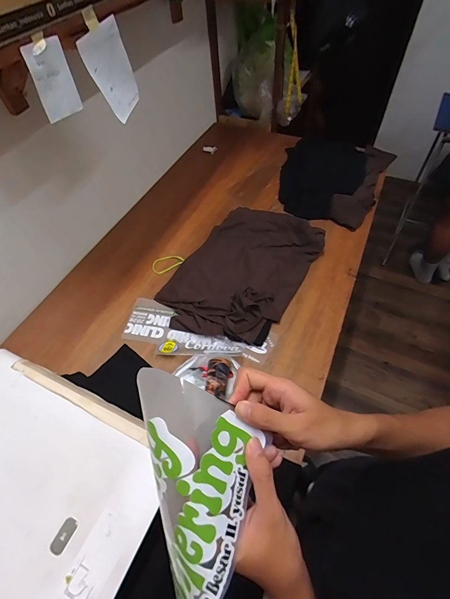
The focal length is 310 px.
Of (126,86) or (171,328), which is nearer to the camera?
(126,86)

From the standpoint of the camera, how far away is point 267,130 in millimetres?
1542

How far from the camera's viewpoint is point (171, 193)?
138.3 cm

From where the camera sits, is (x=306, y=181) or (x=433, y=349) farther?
(x=433, y=349)

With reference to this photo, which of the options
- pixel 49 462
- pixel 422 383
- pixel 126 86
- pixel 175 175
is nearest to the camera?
pixel 49 462

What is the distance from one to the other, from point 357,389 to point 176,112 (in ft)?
5.434

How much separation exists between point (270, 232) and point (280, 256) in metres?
0.110

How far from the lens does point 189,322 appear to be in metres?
0.905

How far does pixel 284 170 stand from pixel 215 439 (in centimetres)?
124.0

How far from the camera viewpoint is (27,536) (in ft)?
1.665

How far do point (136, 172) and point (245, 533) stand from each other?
1.354 metres

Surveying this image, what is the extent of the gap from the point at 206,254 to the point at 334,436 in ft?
2.727

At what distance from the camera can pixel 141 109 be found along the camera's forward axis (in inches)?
54.90

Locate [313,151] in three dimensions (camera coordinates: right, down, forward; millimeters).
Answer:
(357, -598, 1241)

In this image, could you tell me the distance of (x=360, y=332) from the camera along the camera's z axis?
1820mm

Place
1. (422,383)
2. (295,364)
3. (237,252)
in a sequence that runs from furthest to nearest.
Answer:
1. (422,383)
2. (237,252)
3. (295,364)

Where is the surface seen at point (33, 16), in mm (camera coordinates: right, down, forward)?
(-284, -420, 456)

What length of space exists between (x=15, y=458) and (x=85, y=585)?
0.251 meters

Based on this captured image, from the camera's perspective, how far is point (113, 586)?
472mm

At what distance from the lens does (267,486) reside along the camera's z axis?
0.886ft

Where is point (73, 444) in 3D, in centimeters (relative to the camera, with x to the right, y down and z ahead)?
(-28.6, 27.3, 58.0)

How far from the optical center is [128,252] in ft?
3.911
